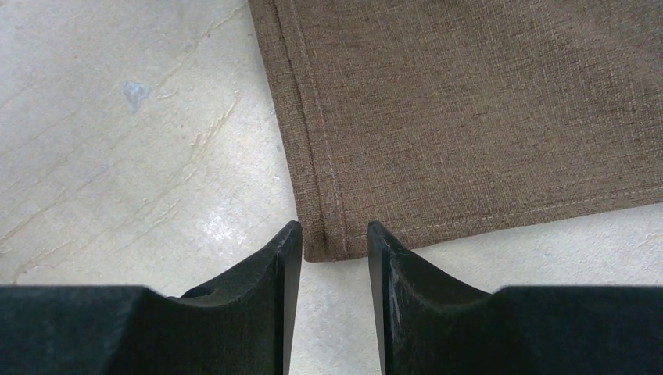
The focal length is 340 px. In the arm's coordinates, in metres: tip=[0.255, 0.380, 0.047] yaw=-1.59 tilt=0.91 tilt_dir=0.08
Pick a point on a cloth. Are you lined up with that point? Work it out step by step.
Cloth: pixel (468, 109)
Where the gripper would land if lowered straight down: (339, 224)
Offset right in the image ≈ 0.065 m
Offset up in the image ≈ 0.057 m
Image right, in the arm's axes = (cos(yaw), sin(yaw)) = (cos(-1.59), sin(-1.59)) = (-0.019, -1.000)
Image up, in the arm's axes = (-sin(yaw), cos(yaw)) = (1.000, -0.019)
Move = offset right × image right + offset up × image up = 0.065 × (-0.019, -1.000) + 0.057 × (1.000, -0.019) = (0.056, -0.066) m
Target = tip + move = (0.255, 0.380) + (0.056, -0.066) = (0.311, 0.314) m
Length of the move = √(0.056² + (-0.066)²) = 0.087 m
Lined up (within 0.02 m)? 0.087 ≥ 0.02, so no
